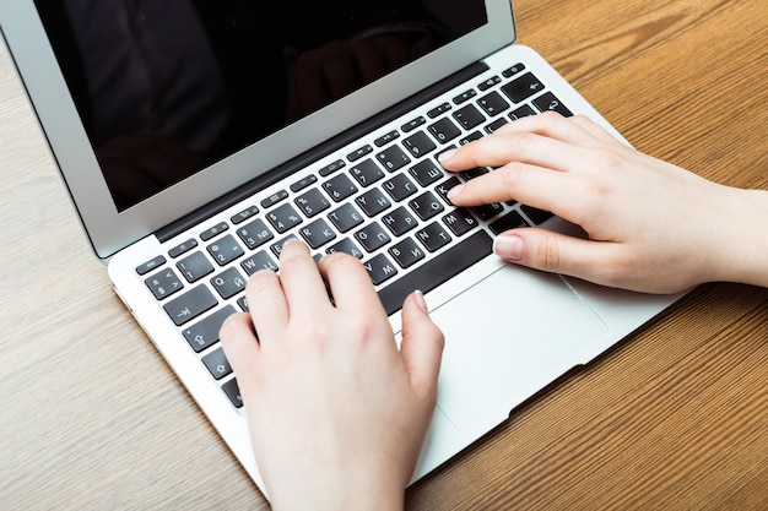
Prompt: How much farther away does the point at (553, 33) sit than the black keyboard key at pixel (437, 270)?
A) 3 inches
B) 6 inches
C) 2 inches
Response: B) 6 inches

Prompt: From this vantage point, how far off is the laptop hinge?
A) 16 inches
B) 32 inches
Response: B) 32 inches

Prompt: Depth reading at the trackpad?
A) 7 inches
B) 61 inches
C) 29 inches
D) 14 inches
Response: C) 29 inches

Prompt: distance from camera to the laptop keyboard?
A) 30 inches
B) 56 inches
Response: A) 30 inches

